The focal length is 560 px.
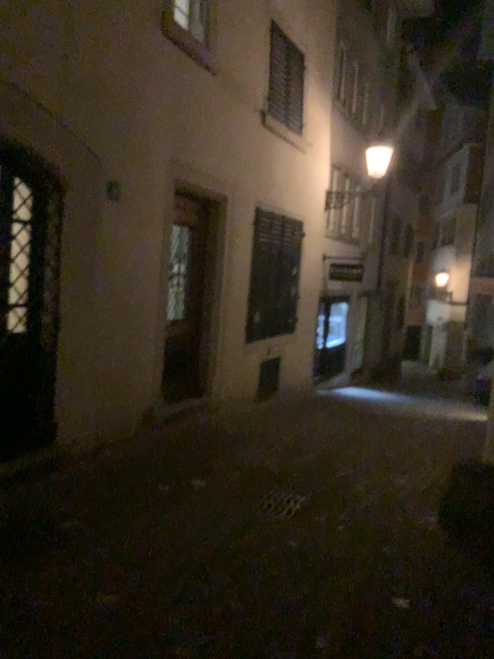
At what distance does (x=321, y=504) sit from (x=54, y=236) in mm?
3083

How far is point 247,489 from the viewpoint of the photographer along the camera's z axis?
4.75 metres

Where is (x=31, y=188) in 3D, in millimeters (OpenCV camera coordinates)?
(-1674, -1045, 4320)

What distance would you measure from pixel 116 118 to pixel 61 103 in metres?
0.62

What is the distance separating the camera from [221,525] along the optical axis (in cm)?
392

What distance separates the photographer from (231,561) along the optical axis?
339 centimetres

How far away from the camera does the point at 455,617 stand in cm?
288

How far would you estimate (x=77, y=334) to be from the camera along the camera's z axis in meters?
4.77

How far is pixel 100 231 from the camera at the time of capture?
4863 mm

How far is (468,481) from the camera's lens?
397 cm

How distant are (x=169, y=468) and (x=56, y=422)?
105cm

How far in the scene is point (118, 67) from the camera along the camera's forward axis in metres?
4.69

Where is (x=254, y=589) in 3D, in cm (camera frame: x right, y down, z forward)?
(5, 148, 307)

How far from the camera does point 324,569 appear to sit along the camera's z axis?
3355 mm

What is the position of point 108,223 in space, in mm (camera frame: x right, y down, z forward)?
(-1222, -870, 4918)

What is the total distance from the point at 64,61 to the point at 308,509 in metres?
3.90
